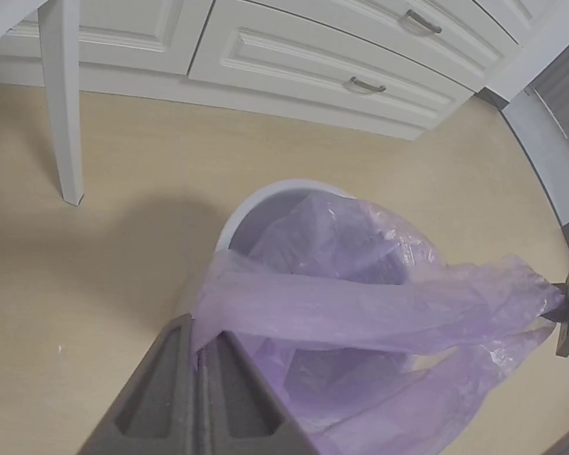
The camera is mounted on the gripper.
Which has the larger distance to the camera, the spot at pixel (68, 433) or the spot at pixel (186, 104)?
the spot at pixel (186, 104)
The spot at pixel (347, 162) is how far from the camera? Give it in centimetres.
approximately 77.0 centimeters
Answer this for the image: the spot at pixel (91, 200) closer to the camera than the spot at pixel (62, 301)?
no
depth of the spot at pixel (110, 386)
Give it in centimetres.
approximately 33.9 centimeters
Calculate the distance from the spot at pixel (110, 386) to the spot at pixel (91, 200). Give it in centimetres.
approximately 27.7 centimeters
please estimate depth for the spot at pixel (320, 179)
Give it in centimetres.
approximately 69.0 centimeters
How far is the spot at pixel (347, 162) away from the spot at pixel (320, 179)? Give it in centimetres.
approximately 12.6 centimeters
